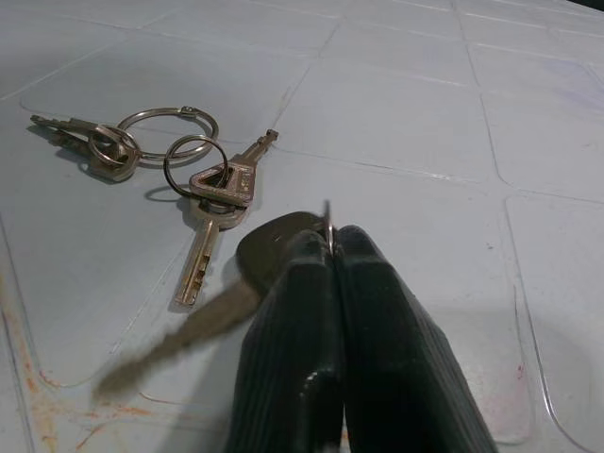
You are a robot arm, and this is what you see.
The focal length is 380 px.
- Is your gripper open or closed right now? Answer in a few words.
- Closed, or very nearly so
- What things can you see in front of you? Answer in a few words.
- Several keys, metal rings, a pale surface and dark gripper fingers
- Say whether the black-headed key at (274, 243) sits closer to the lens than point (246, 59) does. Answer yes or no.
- Yes
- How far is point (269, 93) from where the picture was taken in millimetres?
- Approx. 191 millimeters
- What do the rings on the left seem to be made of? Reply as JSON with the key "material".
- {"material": "metal"}
